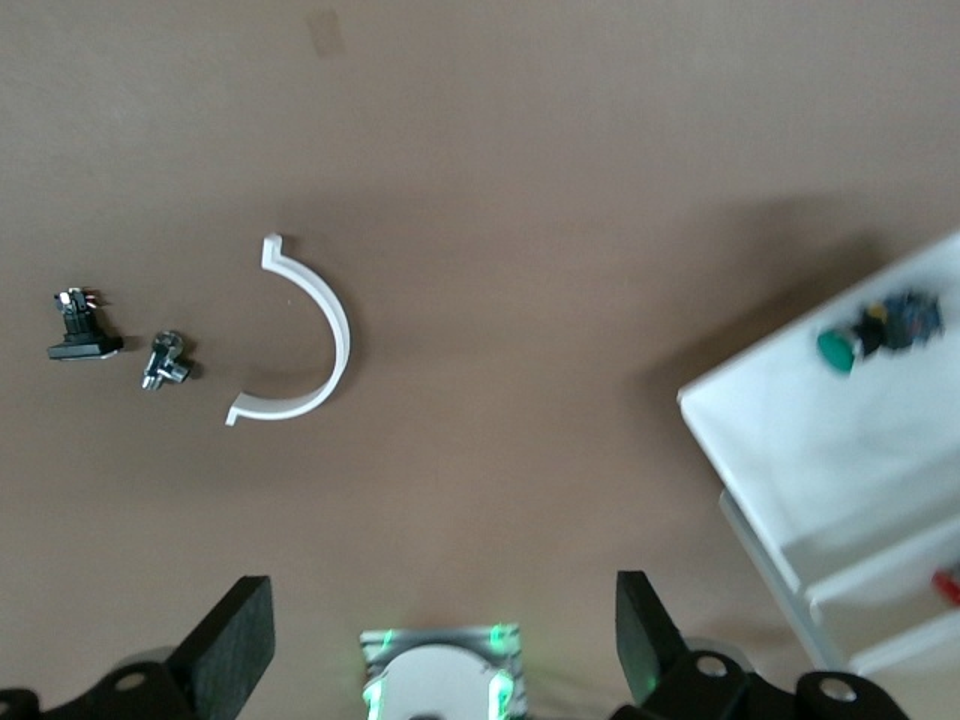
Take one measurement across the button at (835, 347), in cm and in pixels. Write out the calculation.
Real span ≈ 3.5 cm
Endpoints: (821, 331), (852, 366)
Span in the image = sqrt((852 - 821)^2 + (366 - 331)^2) = 47 px
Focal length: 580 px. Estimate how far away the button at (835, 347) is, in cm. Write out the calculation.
Distance from the camera = focal length * real span / span in the image = 580 * 3.5 / 47 = 43.2 cm
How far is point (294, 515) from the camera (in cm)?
63.7
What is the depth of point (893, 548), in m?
0.476
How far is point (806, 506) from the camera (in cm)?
52.6
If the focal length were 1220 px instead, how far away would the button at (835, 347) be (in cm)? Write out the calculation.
Distance from the camera = focal length * real span / span in the image = 1220 * 3.5 / 47 = 90.9 cm
